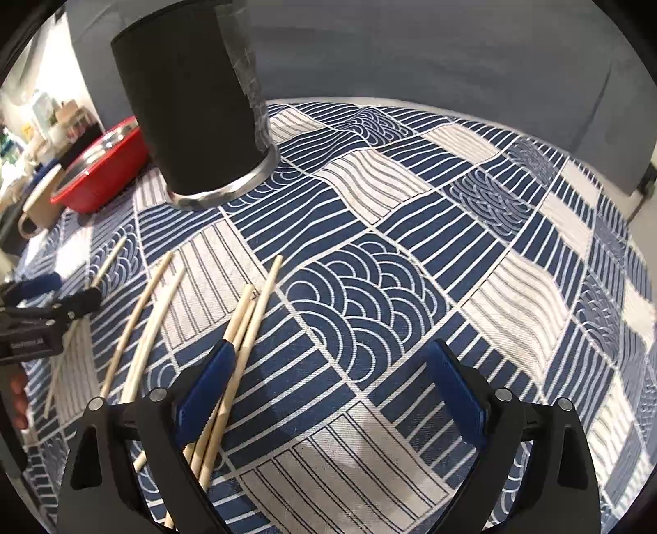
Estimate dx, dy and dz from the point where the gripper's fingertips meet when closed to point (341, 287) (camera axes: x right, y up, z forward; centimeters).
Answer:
(0.6, 2.9, 1.1)

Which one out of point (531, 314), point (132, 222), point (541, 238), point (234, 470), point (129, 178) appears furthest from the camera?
point (129, 178)

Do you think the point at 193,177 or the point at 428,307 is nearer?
the point at 428,307

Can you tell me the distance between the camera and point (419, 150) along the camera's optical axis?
218 millimetres

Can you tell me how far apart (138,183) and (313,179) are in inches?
8.46

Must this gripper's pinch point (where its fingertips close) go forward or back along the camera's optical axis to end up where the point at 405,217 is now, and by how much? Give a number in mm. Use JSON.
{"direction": "forward", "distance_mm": 39}

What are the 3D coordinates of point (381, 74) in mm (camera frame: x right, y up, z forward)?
(70, 258, 248)

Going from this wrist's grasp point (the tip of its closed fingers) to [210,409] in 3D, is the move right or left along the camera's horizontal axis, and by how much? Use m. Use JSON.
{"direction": "left", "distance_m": 0.046}

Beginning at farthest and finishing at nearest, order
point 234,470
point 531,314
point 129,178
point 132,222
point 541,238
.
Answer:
point 129,178
point 132,222
point 541,238
point 531,314
point 234,470

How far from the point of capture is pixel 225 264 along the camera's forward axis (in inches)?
6.00

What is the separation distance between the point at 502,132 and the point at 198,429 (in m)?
0.41

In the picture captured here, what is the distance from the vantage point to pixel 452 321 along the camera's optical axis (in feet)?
0.41

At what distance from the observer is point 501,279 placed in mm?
138

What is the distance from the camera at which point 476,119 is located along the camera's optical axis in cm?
26.2

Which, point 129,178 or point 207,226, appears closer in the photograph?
point 207,226

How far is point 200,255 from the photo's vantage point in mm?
157

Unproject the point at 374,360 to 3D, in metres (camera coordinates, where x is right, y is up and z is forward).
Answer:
(0.023, -0.043, 0.118)

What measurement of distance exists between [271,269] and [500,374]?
146 mm

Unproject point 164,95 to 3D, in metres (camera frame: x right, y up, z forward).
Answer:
(-0.104, 0.114, 0.106)

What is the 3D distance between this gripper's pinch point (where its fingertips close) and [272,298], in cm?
4.0

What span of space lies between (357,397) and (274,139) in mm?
251

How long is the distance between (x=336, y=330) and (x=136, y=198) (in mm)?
249

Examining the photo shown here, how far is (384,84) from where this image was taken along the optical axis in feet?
0.85

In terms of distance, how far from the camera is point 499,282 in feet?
0.45

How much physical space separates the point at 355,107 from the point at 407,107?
7.1cm

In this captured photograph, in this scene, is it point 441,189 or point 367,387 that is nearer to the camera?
point 367,387

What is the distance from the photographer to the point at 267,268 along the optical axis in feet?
0.49
